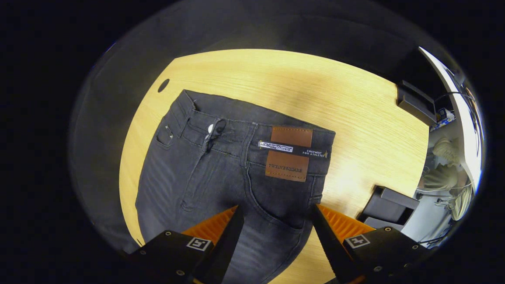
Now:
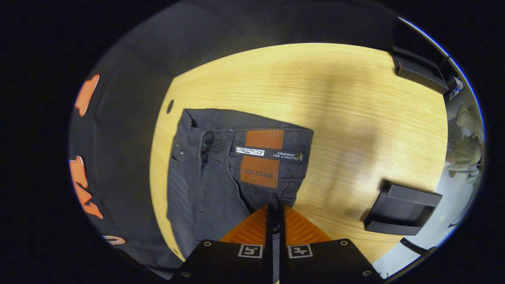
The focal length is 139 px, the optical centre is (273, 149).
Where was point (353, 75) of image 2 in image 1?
[363, 98]
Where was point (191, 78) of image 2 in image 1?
[197, 61]
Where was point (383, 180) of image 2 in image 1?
[375, 185]
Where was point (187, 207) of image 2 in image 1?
[165, 198]
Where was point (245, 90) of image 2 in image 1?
[261, 86]
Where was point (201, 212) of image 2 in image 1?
[184, 205]
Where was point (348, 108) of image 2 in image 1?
[354, 123]
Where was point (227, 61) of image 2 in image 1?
[244, 54]
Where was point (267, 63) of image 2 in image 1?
[288, 66]
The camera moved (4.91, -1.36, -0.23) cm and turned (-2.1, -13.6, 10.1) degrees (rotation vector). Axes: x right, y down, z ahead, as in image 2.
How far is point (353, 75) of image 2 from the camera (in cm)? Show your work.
Match in image 1: (363, 98)
Lens distortion: too large to triangulate
Estimated depth: about 12.3 cm
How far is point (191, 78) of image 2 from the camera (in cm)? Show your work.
Match in image 1: (197, 61)
Lens distortion: too large to triangulate
Estimated depth: about 29.2 cm
